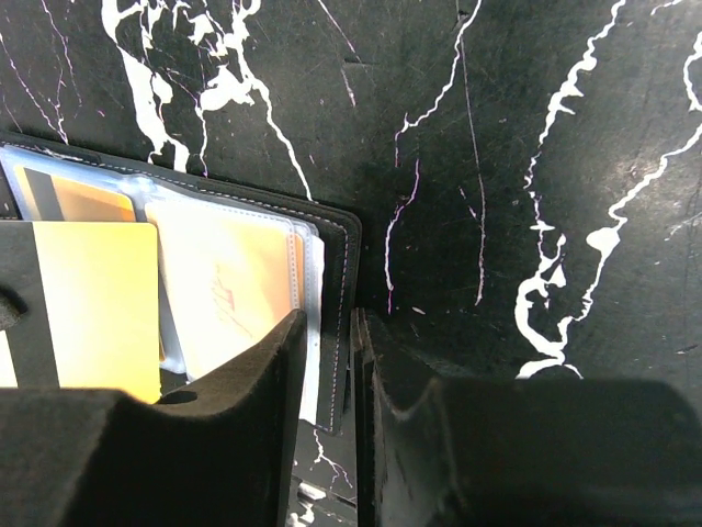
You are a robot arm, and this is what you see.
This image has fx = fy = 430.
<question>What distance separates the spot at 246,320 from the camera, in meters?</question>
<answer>approximately 0.162 meters</answer>
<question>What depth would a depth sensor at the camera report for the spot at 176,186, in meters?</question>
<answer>approximately 0.147 meters</answer>
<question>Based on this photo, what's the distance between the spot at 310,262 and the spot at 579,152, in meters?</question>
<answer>approximately 0.082 meters</answer>
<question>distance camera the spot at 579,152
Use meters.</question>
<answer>approximately 0.101 meters</answer>
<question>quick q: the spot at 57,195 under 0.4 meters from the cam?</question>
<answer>yes</answer>
